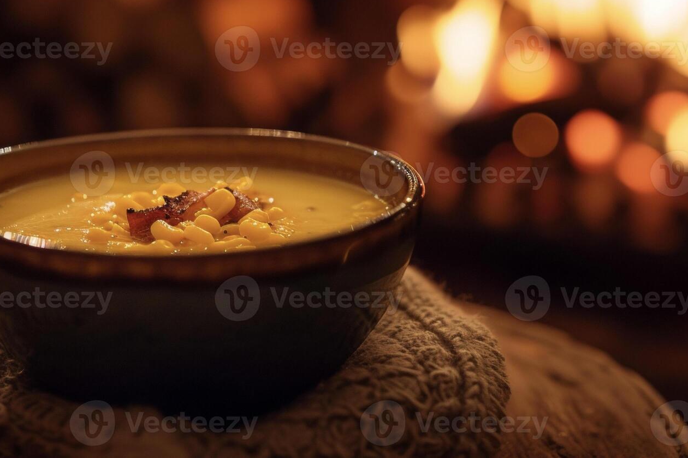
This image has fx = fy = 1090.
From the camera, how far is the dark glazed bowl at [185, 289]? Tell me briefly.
The distance between the lens and the dark glazed bowl at [185, 289] is 305 mm.
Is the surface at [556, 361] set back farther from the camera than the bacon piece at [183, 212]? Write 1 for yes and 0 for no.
1
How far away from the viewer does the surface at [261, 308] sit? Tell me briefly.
The camera is separated from the surface at [261, 308] by 313 mm.
